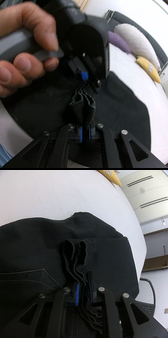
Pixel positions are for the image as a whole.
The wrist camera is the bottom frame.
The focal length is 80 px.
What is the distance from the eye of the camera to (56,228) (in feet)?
0.348

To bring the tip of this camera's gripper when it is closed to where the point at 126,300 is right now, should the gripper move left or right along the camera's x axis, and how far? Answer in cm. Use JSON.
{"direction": "right", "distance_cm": 3.6}

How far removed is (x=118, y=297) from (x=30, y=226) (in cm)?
13.5

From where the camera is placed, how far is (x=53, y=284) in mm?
91

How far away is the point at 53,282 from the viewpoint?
9.1cm

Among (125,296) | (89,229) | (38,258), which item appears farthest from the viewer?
(89,229)

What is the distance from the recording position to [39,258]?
0.289 feet

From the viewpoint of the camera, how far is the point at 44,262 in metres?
0.091

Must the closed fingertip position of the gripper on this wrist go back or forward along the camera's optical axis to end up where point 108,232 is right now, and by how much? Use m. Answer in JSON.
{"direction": "forward", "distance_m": 0.046}

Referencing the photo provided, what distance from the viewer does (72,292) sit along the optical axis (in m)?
0.074

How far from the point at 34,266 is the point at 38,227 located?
0.175ft

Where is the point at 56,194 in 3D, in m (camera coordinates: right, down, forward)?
(-0.068, -0.146, 0.146)

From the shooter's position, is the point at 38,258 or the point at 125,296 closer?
the point at 125,296

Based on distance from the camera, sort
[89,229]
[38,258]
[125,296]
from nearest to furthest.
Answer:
[125,296] < [38,258] < [89,229]

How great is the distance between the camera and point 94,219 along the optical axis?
16.2cm

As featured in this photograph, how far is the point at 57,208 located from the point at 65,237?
0.085 metres

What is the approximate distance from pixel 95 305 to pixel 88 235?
4.48 inches

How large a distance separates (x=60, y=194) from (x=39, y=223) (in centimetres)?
12.3

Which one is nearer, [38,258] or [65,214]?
[38,258]

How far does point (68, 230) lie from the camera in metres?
0.117

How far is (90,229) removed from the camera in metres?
0.147

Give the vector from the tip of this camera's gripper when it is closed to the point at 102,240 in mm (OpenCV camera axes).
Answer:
(36, -63, 25)

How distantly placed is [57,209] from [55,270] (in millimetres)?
127

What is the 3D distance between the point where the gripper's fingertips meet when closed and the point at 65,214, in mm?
130

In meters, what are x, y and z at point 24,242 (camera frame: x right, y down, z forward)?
(-0.076, -0.015, 0.079)

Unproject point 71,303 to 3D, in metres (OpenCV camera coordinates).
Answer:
(-0.011, 0.045, 0.062)

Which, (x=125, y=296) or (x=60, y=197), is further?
(x=60, y=197)
